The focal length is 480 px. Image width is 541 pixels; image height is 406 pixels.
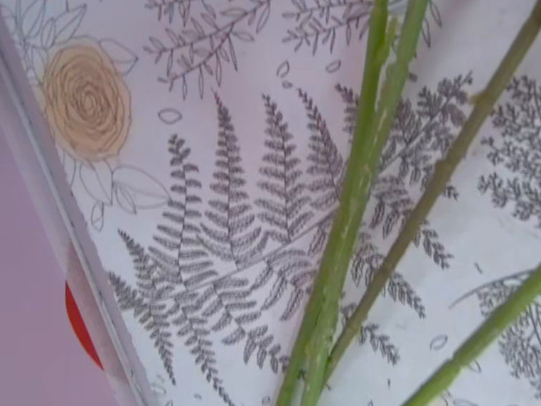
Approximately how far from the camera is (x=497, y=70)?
0.12 meters

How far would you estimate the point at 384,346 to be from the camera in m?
0.16

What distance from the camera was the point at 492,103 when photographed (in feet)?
0.40

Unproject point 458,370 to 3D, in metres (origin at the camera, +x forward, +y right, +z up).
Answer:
(0.143, 0.060, -0.051)

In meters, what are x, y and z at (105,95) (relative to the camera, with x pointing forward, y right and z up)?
(0.190, -0.055, 0.036)

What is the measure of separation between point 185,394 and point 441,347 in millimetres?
109

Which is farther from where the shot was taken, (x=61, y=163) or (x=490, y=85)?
(x=61, y=163)

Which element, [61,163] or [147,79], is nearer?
[147,79]

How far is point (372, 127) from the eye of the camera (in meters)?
0.14

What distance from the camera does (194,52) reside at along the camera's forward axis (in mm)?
167

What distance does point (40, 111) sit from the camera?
20.7 centimetres

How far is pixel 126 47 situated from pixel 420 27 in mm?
102

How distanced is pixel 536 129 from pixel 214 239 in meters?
0.11

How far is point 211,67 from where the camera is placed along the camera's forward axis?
165 mm

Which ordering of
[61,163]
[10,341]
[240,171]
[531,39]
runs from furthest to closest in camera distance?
[10,341] → [61,163] → [240,171] → [531,39]

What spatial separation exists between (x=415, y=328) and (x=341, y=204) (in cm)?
4.5

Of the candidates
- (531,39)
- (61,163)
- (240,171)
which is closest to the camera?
(531,39)

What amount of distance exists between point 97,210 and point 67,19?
0.211 ft

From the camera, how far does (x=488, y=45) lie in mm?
120

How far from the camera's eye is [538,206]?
0.12m

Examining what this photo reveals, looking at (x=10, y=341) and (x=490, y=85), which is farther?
(x=10, y=341)

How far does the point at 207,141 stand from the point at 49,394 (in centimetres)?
17.5

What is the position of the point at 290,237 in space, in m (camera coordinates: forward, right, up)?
(0.165, 0.008, -0.011)
